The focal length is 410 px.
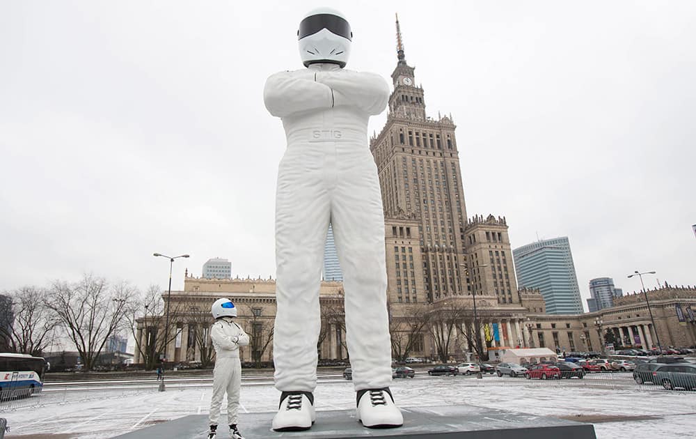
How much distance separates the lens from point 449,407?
18.7 feet

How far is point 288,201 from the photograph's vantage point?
495cm

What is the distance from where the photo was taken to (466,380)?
26.3 meters

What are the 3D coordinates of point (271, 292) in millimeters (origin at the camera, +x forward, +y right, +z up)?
(75938, -13999, -13359)

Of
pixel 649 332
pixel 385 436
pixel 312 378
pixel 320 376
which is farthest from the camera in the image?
pixel 649 332

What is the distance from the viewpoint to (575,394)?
604 inches

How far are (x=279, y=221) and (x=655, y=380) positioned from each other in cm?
2000

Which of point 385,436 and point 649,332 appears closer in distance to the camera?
point 385,436

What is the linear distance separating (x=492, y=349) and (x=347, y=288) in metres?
61.9

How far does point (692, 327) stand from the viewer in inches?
2936

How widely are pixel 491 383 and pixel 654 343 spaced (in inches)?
2867

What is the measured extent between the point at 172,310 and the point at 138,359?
16273mm

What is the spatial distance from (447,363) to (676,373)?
3329 centimetres

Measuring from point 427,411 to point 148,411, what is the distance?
35.9ft

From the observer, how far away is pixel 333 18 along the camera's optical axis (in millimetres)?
5383

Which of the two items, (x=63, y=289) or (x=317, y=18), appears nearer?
(x=317, y=18)

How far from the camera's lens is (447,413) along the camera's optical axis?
4934 mm

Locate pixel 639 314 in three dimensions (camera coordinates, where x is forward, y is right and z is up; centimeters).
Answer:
(7875, 5562, -1810)

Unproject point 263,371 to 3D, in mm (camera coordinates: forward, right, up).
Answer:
(40312, -8246, -14829)

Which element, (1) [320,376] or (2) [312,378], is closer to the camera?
(2) [312,378]

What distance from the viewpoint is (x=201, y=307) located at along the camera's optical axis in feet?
204

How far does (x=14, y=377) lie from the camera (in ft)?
64.1

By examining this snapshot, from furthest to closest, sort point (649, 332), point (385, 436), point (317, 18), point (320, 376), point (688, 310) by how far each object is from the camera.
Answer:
point (649, 332)
point (688, 310)
point (320, 376)
point (317, 18)
point (385, 436)
